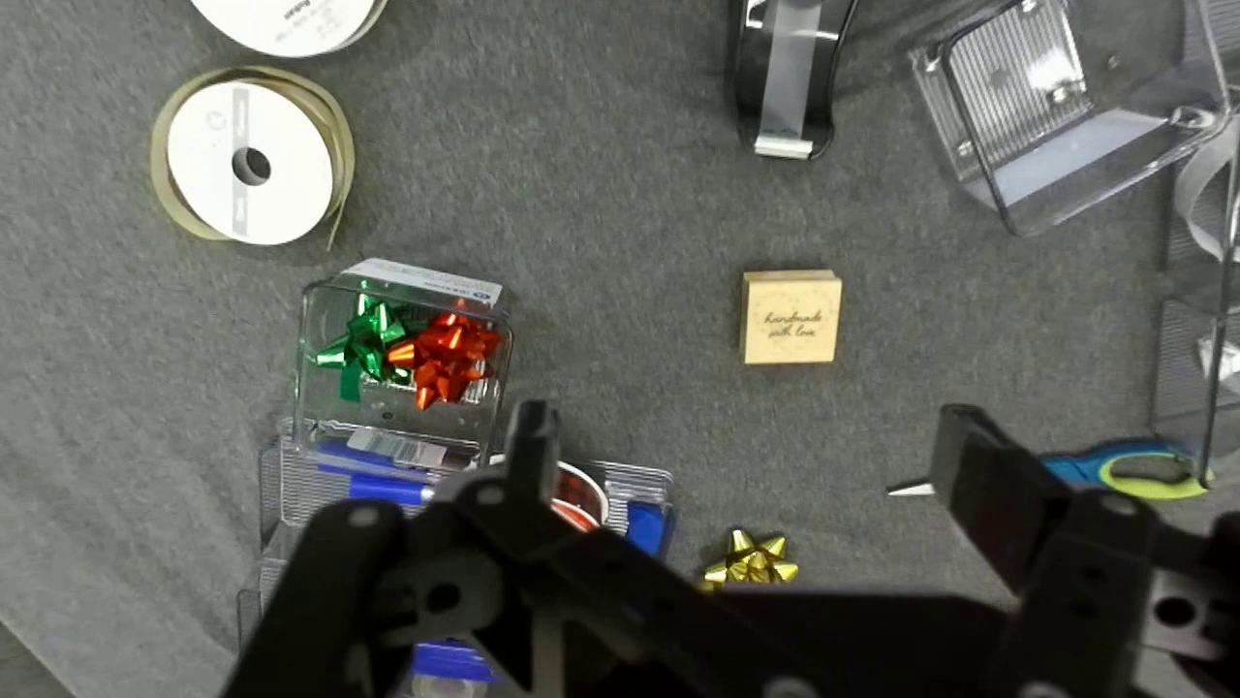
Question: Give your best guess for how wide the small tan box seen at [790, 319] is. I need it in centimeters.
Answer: 5.6 cm.

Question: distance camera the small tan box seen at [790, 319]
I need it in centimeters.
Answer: 40.1 cm.

